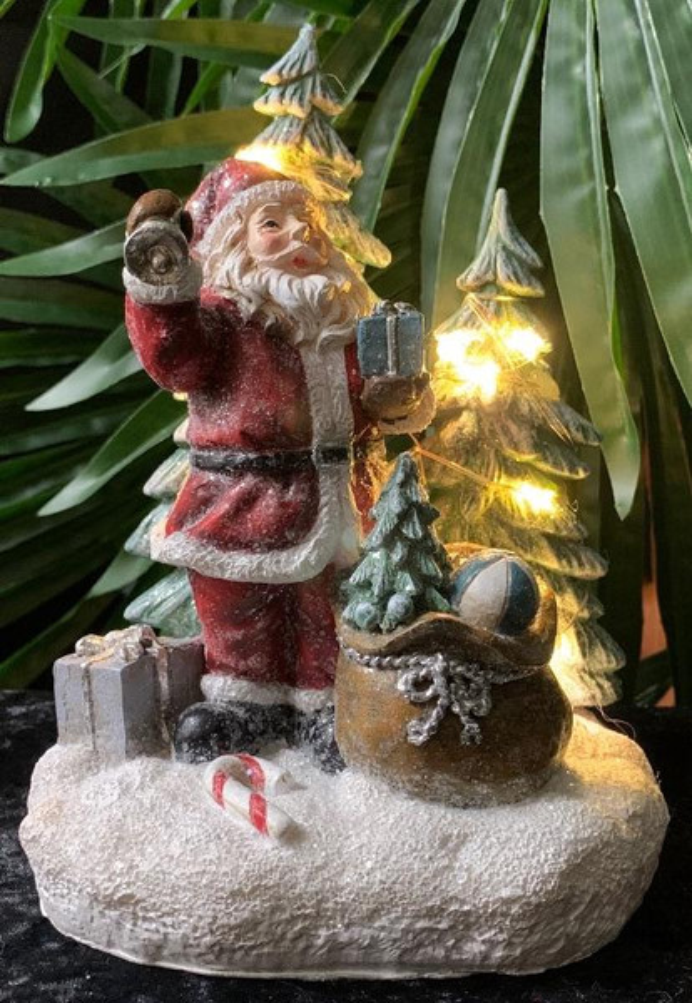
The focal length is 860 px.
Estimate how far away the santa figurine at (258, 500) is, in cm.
22.6
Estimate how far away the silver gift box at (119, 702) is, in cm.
23.3
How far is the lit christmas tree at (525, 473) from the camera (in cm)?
25.5
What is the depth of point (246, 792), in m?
0.217
